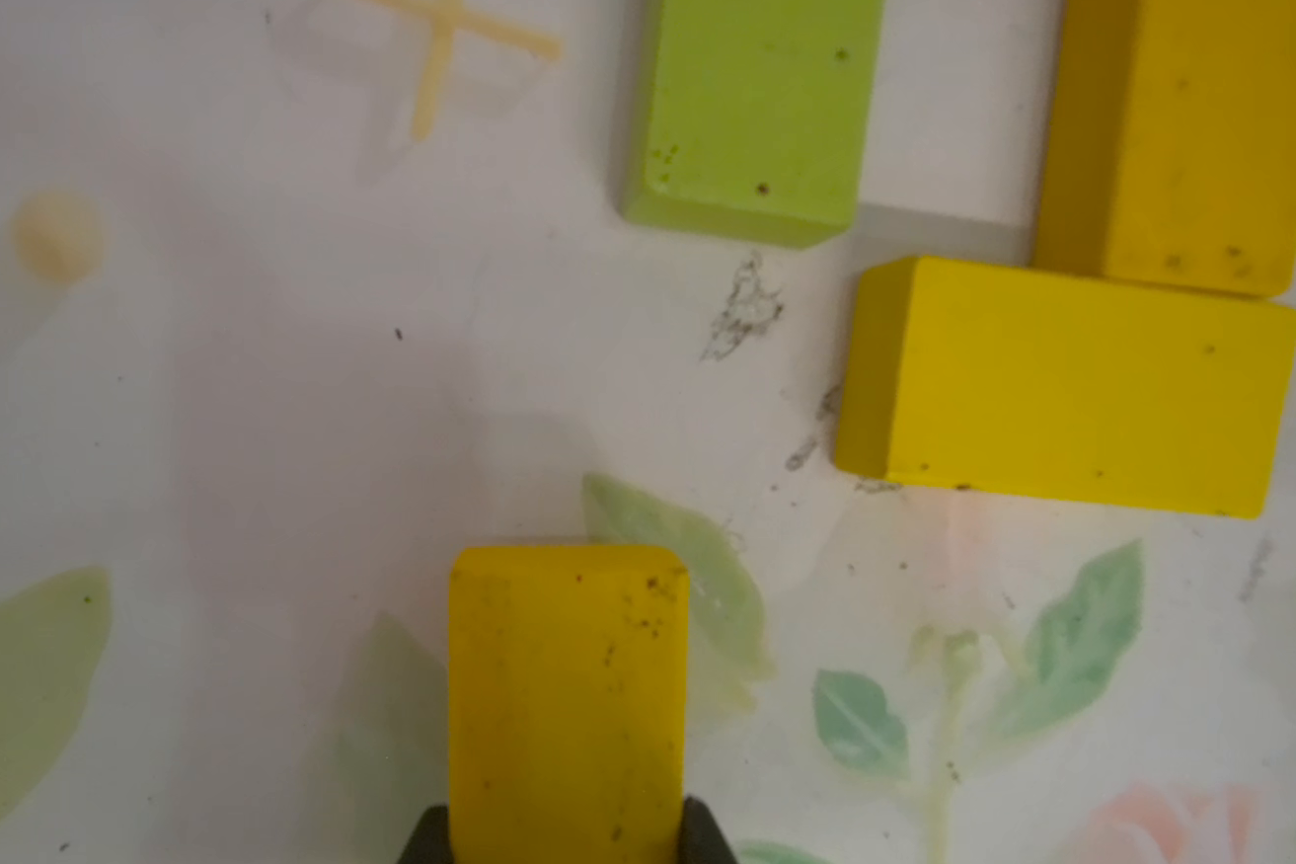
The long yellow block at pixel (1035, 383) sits 3.7 inches from the camera.
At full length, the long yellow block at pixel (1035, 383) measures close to 2.5 inches.
